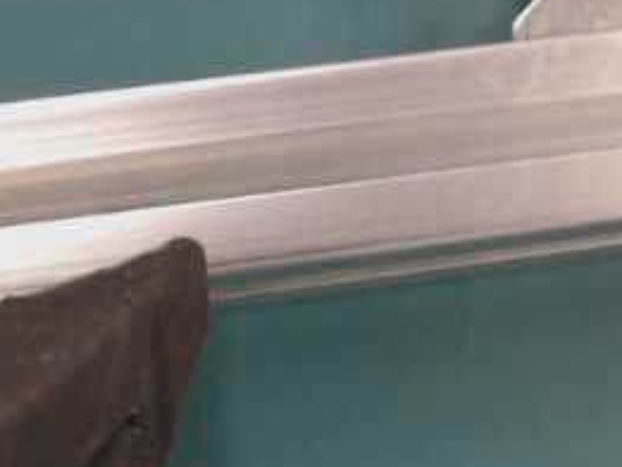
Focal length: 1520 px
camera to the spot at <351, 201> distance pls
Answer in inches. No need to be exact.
Approx. 9 inches

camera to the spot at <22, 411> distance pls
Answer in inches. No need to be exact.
Approx. 5 inches

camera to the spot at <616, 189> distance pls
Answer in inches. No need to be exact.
Approx. 9 inches

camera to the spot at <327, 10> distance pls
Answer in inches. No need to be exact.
Approx. 10 inches

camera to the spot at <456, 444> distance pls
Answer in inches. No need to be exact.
Approx. 10 inches

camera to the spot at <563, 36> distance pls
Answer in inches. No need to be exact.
Approx. 9 inches

